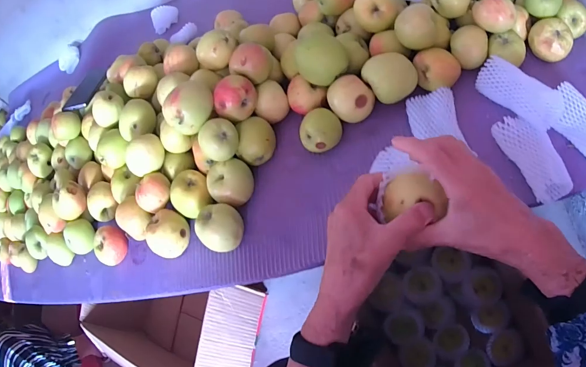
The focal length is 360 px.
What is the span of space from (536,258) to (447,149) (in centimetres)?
12.0

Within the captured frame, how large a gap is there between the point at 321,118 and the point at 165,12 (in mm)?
633

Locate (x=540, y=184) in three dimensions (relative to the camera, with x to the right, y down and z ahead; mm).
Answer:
(276, 6, 340)

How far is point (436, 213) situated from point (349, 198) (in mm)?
79

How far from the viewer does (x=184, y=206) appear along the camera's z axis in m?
0.51

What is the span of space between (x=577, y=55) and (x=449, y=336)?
594 mm

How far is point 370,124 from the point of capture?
48.6 cm

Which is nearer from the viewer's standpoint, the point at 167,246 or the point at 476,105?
the point at 476,105

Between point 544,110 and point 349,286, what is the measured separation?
13.07 inches

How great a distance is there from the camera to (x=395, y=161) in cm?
39.4

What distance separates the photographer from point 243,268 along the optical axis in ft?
1.57

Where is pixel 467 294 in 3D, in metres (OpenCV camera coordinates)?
(0.342, 0.238, 0.660)

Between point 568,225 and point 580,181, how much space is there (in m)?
0.46

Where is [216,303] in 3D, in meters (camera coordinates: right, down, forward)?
(-0.163, 0.232, 0.683)

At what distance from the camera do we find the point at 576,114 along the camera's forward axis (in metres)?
0.35

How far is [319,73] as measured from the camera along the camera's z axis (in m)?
0.48

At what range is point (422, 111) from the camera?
17.89 inches

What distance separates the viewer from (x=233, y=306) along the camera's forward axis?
702 millimetres

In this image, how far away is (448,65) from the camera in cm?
44.0
